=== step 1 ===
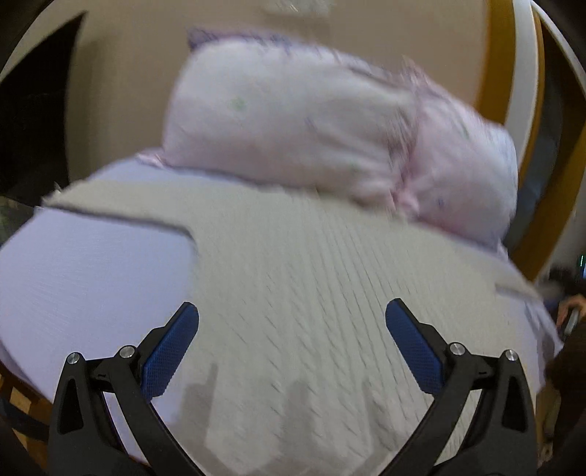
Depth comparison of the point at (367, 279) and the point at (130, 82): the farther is the point at (130, 82).
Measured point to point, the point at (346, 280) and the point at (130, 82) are 81.0 centimetres apart.
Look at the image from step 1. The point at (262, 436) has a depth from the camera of 11.0 centimetres.
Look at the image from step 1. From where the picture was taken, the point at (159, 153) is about 47.0 centimetres away.
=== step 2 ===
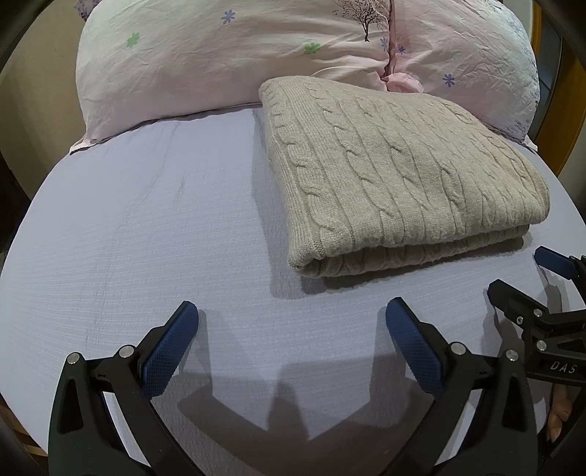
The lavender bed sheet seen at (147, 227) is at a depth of 18.1 centimetres.
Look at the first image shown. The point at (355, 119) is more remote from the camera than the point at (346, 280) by 13.4 centimetres.
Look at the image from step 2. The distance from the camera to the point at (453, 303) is 15.2 centimetres.
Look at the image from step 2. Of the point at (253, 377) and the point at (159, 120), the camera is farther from the point at (159, 120).
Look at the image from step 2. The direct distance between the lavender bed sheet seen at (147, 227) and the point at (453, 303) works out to 28.1 centimetres.
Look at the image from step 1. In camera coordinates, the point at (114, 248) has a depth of 21.9 centimetres.
